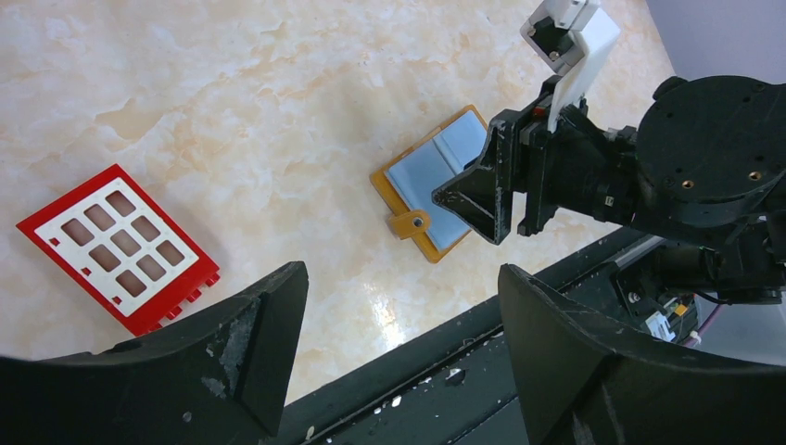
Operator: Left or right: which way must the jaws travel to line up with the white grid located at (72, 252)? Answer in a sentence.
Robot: The white grid located at (72, 252) lies to the gripper's left.
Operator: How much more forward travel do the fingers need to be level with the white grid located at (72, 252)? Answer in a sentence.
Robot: Projected onto the approach axis, the distance from the fingertips to the white grid located at (72, 252) comes to 58 mm.
